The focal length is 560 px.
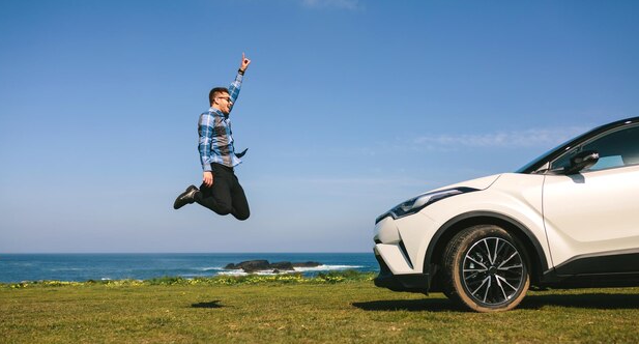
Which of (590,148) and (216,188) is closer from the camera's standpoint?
(590,148)

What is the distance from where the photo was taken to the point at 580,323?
5.12 m

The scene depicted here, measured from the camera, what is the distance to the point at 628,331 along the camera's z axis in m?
4.65

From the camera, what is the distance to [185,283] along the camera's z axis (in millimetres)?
16908

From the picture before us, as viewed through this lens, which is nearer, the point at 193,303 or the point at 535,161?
the point at 535,161

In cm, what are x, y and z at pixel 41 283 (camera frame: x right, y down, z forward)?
(-910, 365, 1841)

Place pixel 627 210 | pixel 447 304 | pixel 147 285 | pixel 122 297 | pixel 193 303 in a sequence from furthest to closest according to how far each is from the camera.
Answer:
pixel 147 285 → pixel 122 297 → pixel 193 303 → pixel 447 304 → pixel 627 210

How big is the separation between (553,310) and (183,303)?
5.93 m

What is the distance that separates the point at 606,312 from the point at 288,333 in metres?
3.41

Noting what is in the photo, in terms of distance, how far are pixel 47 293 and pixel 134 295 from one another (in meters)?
3.20

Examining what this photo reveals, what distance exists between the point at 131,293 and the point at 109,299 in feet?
5.61

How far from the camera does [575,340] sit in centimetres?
436

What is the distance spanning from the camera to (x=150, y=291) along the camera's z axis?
44.7 ft

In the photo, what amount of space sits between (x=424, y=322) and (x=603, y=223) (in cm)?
218

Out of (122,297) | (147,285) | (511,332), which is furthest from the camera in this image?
(147,285)

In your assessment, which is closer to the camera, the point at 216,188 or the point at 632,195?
the point at 632,195

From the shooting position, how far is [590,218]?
587cm

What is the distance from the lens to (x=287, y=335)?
4.95m

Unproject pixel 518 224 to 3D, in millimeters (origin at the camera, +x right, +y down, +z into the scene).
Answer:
(2120, 558, 6002)

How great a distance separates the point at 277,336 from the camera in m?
4.92

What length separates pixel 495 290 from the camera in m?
6.09

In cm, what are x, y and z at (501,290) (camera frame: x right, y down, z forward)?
(196, 127, 604)

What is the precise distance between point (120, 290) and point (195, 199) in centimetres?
777
